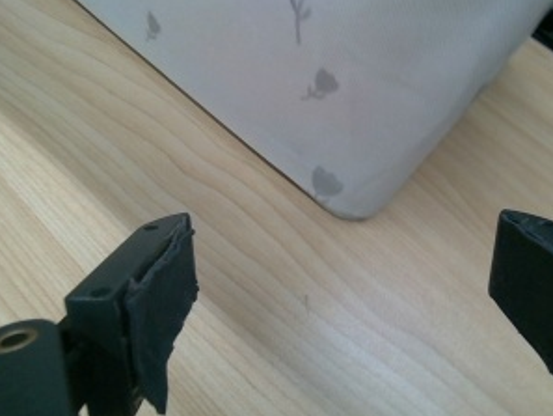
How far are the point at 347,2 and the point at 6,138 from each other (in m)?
0.184

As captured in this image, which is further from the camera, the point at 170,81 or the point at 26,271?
the point at 170,81

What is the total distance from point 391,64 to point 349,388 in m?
0.143

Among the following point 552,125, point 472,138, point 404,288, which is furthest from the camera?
point 552,125

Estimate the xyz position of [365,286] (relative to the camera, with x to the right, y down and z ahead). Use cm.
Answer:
(4.8, 4.2, 21.3)

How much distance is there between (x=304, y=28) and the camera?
16.1 cm

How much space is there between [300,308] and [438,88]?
0.391ft

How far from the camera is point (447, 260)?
9.04 inches

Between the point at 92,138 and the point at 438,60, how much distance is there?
181mm

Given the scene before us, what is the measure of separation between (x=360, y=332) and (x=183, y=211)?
0.359 ft

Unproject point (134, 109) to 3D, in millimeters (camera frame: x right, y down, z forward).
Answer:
(-82, -58, 243)

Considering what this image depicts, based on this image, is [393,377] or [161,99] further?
[161,99]

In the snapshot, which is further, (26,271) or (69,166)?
(69,166)

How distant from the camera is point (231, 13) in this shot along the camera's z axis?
0.598 feet

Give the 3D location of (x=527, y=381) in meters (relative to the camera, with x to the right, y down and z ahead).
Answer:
(0.132, 0.091, 0.201)

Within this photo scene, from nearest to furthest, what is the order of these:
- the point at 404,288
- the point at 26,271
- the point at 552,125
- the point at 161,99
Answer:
the point at 26,271
the point at 404,288
the point at 161,99
the point at 552,125

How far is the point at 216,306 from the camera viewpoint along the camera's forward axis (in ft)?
0.639

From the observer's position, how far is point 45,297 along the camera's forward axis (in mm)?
184

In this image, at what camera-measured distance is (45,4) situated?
0.900 feet

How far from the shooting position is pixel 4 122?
0.223 metres

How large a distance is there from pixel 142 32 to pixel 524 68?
318 millimetres

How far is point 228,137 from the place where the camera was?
0.246m

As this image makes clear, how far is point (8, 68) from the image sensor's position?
0.242m
